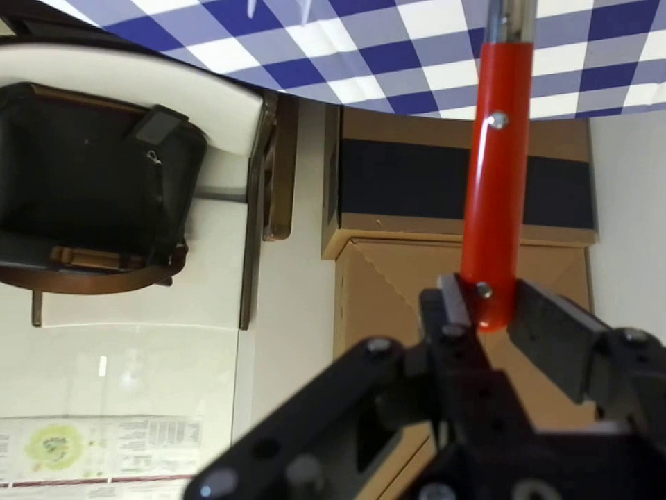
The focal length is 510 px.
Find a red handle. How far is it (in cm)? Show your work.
Pixel: (496, 181)
Opposite edges: (484, 330), (507, 43)
Apparent size = √((507 - 484)² + (330 - 43)²) = 288 px
Real size ≈ 8.7 cm
Distance from the camera = focal length × real size / apparent size = 510 × 8.7 / 288 = 15.4 cm
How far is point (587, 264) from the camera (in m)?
1.143
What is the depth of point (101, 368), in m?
1.266
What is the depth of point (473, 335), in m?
0.126
